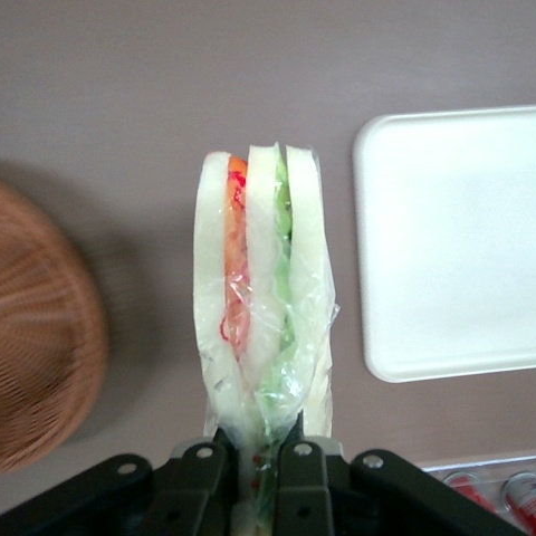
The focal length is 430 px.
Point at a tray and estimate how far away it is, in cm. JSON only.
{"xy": [518, 235], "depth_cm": 43.1}
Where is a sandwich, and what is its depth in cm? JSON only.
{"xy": [262, 303], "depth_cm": 12.7}
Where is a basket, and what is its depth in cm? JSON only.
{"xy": [22, 334], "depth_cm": 41.2}
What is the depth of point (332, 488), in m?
0.11
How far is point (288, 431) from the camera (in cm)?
12.9
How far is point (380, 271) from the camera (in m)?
0.43
